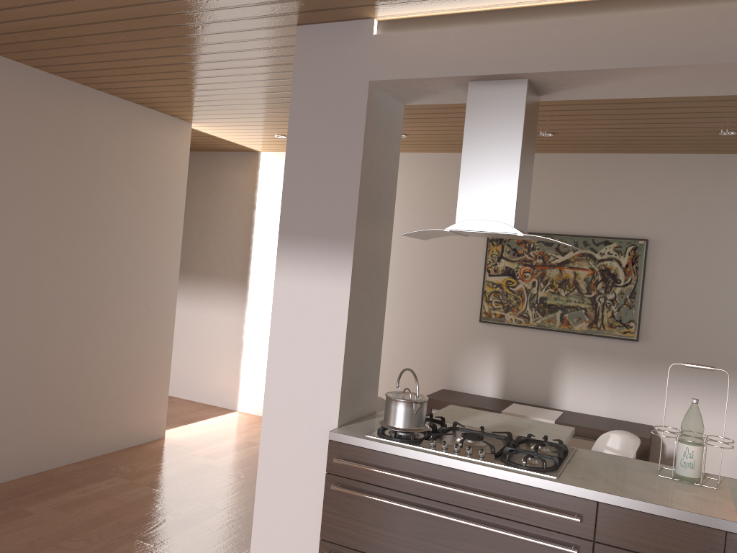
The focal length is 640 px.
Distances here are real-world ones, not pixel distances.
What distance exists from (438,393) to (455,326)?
0.62 m

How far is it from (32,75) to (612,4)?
3528mm

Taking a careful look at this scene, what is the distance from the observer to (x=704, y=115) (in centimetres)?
380

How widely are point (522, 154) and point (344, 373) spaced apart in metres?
1.20

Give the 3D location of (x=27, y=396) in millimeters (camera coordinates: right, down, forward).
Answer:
(-2282, 802, 4273)

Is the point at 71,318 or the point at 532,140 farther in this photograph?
the point at 71,318

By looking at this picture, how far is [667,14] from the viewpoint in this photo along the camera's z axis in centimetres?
227

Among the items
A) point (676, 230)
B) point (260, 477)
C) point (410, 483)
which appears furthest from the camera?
point (676, 230)

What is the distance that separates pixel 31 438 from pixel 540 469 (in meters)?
3.53

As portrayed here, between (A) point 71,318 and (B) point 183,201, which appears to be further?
(B) point 183,201

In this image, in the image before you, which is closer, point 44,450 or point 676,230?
point 44,450

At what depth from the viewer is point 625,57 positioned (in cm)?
233

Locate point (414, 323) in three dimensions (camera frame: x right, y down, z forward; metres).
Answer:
(0.42, 0.43, 5.81)

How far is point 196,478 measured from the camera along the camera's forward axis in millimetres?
4570

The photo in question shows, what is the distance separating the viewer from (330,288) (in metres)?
2.84

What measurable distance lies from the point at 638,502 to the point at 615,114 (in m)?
2.58

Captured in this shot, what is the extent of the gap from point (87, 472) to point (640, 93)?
420 cm

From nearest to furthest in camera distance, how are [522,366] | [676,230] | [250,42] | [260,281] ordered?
1. [250,42]
2. [676,230]
3. [522,366]
4. [260,281]

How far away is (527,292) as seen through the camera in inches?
211

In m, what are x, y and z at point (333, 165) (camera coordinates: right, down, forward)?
(-0.16, -0.50, 2.85)

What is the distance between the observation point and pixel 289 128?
2.95 m

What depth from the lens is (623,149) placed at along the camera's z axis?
4.92 metres

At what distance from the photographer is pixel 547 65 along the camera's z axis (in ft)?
8.04
